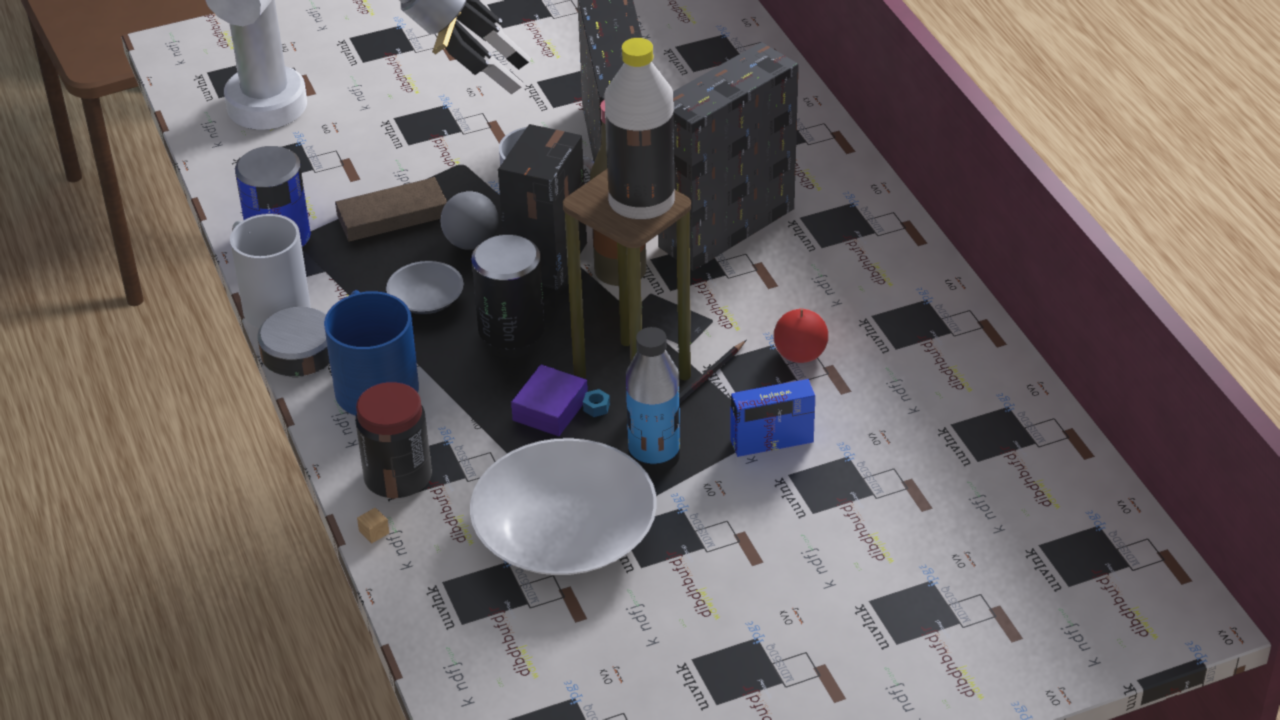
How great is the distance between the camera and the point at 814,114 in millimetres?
2874

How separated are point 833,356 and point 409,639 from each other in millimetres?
589

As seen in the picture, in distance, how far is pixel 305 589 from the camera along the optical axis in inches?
136.43

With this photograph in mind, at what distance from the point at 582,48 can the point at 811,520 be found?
724 millimetres

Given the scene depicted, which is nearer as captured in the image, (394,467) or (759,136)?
(394,467)

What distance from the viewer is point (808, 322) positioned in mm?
2511

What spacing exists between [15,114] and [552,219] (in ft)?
6.90

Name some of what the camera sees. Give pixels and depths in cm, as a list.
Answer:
- box (390, 209): 272.1 cm
- cube (373, 525): 234.7 cm

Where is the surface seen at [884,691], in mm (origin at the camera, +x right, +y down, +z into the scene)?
(231, 313, 2204)

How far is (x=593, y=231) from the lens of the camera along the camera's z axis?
2.62 meters

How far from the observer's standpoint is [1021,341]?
8.402 feet

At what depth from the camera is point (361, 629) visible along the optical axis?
340.5cm

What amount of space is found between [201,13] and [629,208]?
1645mm

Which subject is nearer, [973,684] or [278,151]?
[973,684]

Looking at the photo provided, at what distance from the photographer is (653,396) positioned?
234.8cm

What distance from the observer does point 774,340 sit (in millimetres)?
2530

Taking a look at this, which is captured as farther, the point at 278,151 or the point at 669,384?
the point at 278,151

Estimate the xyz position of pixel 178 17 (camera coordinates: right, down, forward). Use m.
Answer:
(-0.745, -0.553, 3.766)
